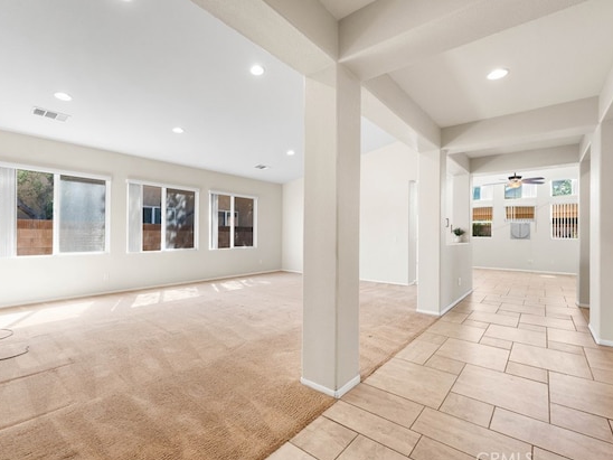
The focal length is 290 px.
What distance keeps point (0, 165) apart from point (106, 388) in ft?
14.4

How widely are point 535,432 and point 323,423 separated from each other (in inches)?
50.4

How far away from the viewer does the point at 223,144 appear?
554 centimetres

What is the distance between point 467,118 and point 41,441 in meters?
4.89

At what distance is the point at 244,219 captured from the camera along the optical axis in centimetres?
809

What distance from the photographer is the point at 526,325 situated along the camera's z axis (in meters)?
3.46

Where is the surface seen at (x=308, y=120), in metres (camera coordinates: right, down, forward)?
(0.02, -0.85, 2.21)

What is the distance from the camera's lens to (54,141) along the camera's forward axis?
16.6ft

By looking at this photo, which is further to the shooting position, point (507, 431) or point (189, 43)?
point (189, 43)

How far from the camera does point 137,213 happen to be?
599cm

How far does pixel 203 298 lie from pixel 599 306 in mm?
5501

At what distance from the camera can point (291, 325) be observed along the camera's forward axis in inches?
145

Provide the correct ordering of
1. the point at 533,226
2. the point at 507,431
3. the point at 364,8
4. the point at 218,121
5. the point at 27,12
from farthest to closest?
the point at 533,226 → the point at 218,121 → the point at 27,12 → the point at 364,8 → the point at 507,431

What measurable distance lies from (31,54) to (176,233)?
4.16 meters

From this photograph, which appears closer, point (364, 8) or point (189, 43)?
point (364, 8)

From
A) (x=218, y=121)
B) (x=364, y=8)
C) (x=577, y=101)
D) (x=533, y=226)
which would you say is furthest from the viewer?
(x=533, y=226)

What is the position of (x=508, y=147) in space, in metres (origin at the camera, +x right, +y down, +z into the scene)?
(3.43, -1.40, 4.61)

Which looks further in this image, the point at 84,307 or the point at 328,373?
the point at 84,307

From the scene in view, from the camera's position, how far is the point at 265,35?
71.4 inches

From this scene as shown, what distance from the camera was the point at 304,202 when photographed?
2238 mm

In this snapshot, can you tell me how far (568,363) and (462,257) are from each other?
2.48 metres

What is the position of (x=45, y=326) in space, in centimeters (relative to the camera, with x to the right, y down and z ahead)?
(-324, 120, 380)

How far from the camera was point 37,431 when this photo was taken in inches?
73.3
